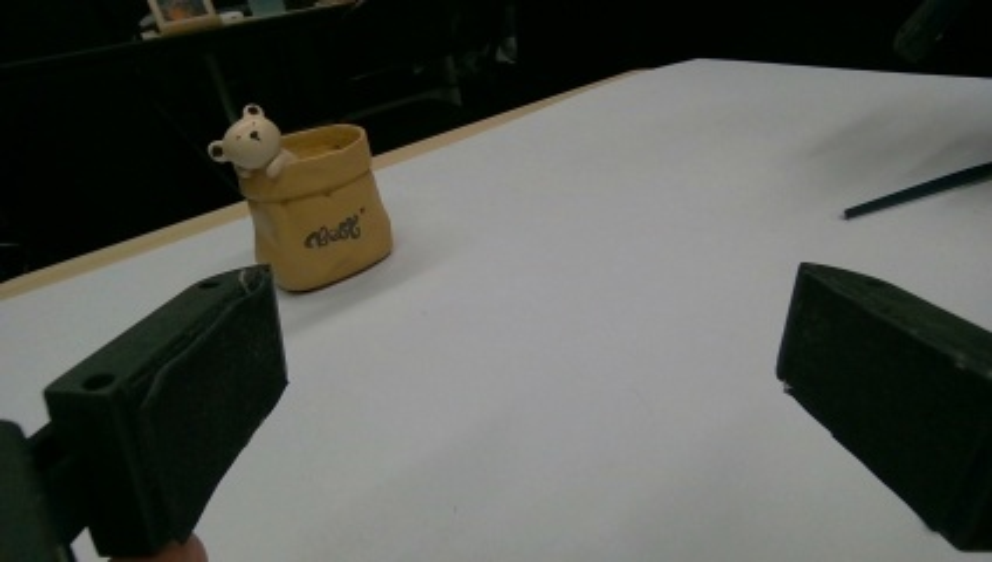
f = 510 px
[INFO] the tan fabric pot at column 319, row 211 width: 7.2 cm.
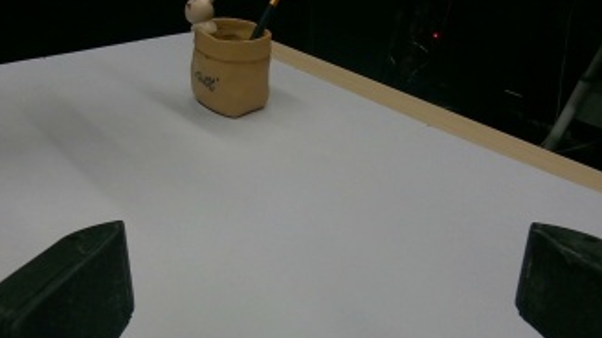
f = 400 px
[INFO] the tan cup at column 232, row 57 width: 7.7 cm.
